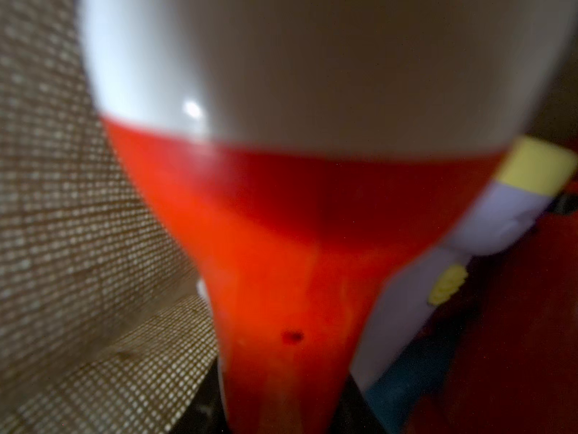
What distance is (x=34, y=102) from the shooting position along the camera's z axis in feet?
0.170

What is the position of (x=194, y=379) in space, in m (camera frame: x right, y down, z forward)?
(-0.043, 0.068, 0.108)

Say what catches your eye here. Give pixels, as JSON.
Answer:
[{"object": "red flashlight", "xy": [272, 263]}]

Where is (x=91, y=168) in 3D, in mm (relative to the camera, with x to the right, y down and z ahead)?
(-53, -12, 62)

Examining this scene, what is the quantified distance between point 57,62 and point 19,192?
29mm

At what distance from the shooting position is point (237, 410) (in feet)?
0.215

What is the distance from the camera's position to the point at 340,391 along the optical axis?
6.8 cm

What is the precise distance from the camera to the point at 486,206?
3.15 inches

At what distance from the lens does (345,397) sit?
0.067 metres

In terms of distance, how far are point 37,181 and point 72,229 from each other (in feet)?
0.044

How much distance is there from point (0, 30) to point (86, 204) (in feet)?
0.122

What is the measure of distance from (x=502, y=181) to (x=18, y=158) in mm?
127

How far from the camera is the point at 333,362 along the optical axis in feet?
0.217

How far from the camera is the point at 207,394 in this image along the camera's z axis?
6.6cm

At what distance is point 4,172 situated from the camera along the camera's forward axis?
0.163 feet
